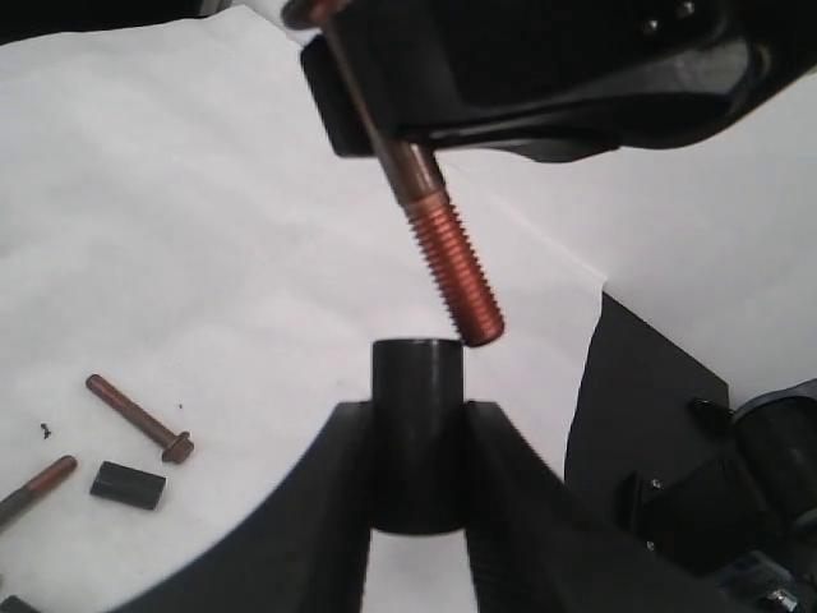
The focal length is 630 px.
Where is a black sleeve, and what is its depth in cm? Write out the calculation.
Position in the image: (415, 385)
Edge pixels: (418, 340), (418, 535)
Size in the image = 535 - 340 = 195 px
Actual size ~ 3.2 cm
Distance = focal length * actual size / size in the image = 630 * 3.2 / 195 = 10.3 cm
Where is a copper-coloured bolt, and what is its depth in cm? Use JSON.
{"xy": [447, 262], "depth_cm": 9.7}
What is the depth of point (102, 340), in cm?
39.2
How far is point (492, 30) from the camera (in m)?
0.093
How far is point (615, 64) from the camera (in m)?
0.097
